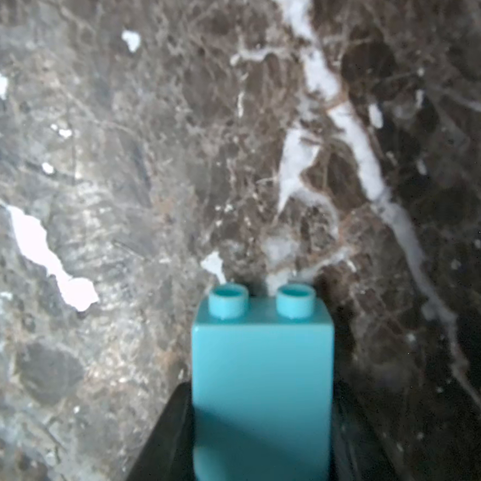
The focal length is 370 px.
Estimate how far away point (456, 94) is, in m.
0.092
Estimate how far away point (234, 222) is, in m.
0.094
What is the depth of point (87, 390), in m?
0.099
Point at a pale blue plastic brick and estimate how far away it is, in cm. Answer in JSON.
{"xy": [262, 341], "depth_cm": 8.1}
